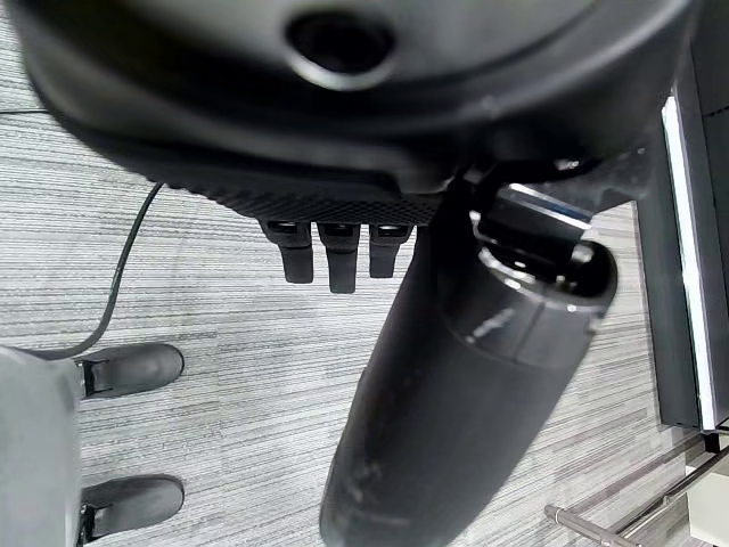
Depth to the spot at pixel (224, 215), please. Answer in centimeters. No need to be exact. ~60 cm.
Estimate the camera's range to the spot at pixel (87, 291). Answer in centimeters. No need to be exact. ~50 cm.
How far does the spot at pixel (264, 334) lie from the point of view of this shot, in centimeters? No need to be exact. ~62 cm.
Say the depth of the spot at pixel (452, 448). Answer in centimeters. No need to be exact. ~7 cm.
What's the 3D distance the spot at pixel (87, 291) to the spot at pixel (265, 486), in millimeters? ~415 mm.
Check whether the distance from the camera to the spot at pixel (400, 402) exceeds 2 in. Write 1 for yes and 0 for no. 1
